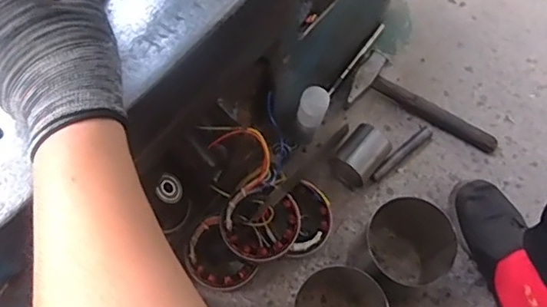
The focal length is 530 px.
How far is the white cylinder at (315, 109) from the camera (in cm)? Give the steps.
Opposite edges: (320, 87), (304, 126)
Physical span ~ 7.0 cm
Span in the image = sqrt((320 - 304)**2 + (126 - 87)**2) = 42 px
Distance = focal length * physical span / span in the image = 530 * 7.0 / 42 = 88.3 cm
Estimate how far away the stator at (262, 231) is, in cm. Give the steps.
Opposite edges: (219, 224), (300, 224)
Physical span ~ 12.1 cm
Span in the image = 300 - 219 = 81 px
Distance = focal length * physical span / span in the image = 530 * 12.1 / 81 = 79.2 cm
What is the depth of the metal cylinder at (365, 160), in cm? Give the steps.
Opposite edges: (380, 130), (340, 180)
Physical span ~ 10.7 cm
Span in the image = sqrt((380 - 340)**2 + (180 - 130)**2) = 64 px
Distance = focal length * physical span / span in the image = 530 * 10.7 / 64 = 88.6 cm
